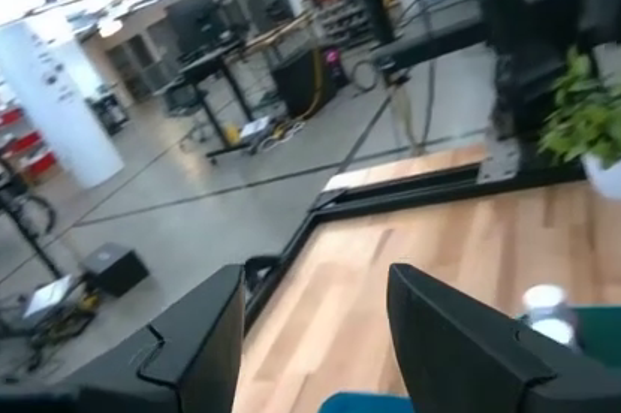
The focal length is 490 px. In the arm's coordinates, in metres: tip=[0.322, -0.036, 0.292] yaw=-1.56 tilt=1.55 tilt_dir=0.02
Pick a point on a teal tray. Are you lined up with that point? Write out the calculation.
Teal tray: pixel (609, 322)
Spot straight below the gripper: below the image
Gap right in the image ≈ 0.153 m
Gap up in the image ≈ 0.213 m
Image right, in the arm's axes = (cos(yaw), sin(yaw)) = (cos(-1.56), sin(-1.56)) = (0.011, -1.000)
Image up, in the arm's axes = (-sin(yaw), cos(yaw)) = (1.000, 0.011)
Move = gap right · image right + gap up · image up = 0.153 · (0.011, -1.000) + 0.213 · (1.000, 0.011) = (0.215, -0.151) m
New position = tip + move = (0.322, -0.036) + (0.215, -0.151) = (0.537, -0.187) m
Distance to move = √(0.215² + (-0.151)²) = 0.263 m
Lined up (within 0.02 m)? 0.263 ≥ 0.02, so no
